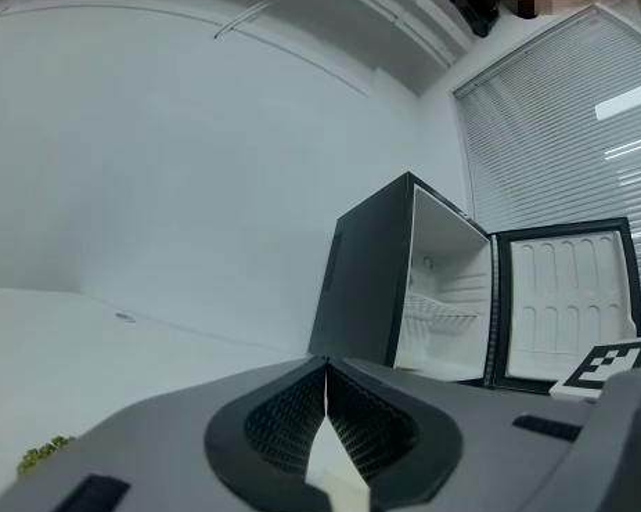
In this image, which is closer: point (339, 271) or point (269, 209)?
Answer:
point (339, 271)
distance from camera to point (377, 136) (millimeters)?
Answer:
1001 mm
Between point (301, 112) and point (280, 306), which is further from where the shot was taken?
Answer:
point (301, 112)
